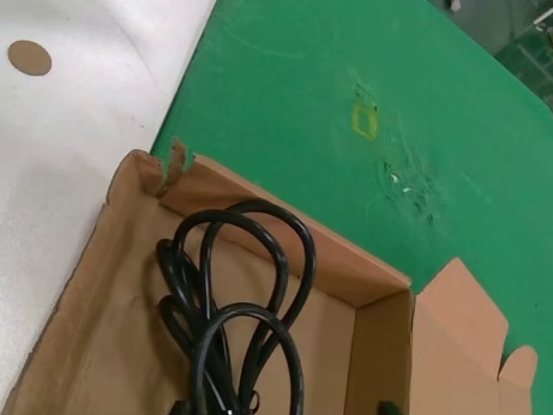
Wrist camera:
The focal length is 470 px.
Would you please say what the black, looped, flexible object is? A coiled cable
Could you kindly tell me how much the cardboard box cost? I'm sorry, but I can't tell the box's price from a photo.
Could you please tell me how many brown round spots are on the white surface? Just one
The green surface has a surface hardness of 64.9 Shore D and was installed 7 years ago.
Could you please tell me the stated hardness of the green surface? 64.9 Shore D
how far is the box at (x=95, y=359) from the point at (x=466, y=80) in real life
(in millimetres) 592 millimeters
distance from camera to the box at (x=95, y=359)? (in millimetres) 237 millimeters
